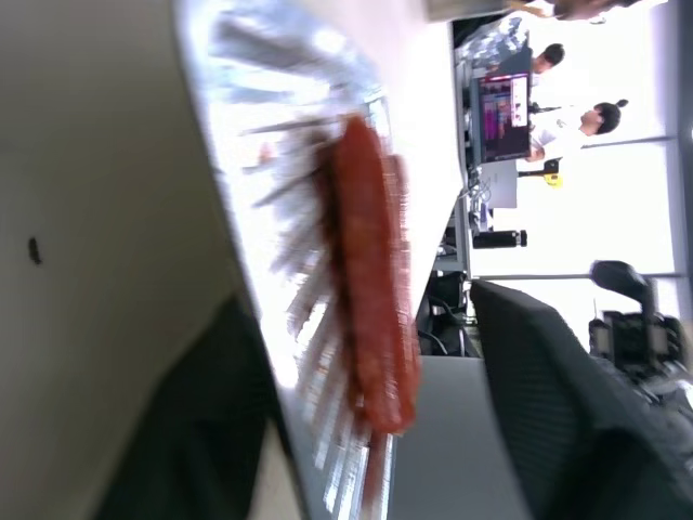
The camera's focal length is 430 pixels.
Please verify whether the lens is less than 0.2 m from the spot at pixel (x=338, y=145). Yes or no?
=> Yes
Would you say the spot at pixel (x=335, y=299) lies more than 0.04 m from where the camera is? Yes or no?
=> Yes
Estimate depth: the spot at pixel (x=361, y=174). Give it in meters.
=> 0.115 m
